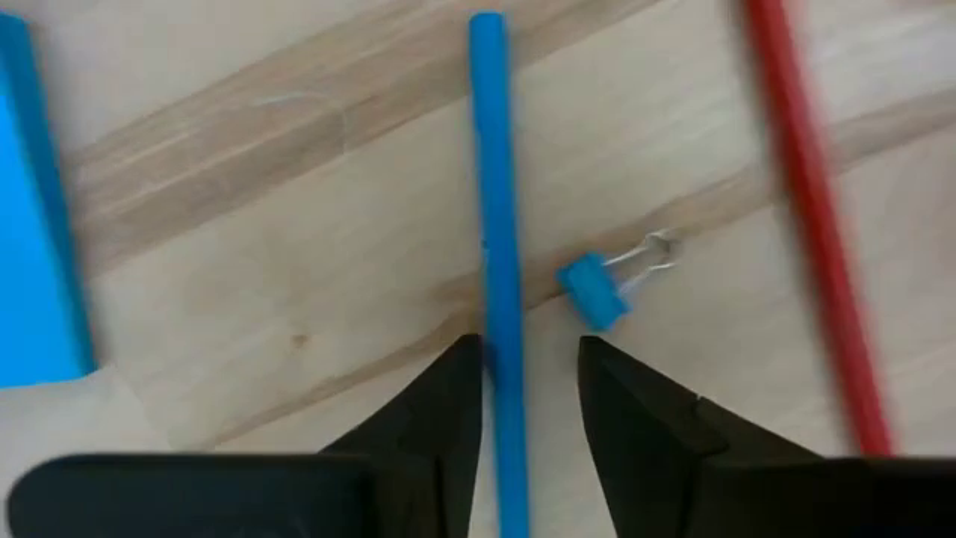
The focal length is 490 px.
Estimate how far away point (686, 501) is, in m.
0.060
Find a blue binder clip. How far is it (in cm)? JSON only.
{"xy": [589, 283], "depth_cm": 10.0}
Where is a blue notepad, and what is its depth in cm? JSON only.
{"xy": [45, 335], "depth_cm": 10.1}
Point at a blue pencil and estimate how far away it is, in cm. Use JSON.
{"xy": [486, 29], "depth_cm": 9.1}
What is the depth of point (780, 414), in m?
0.112
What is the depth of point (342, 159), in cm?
9.9
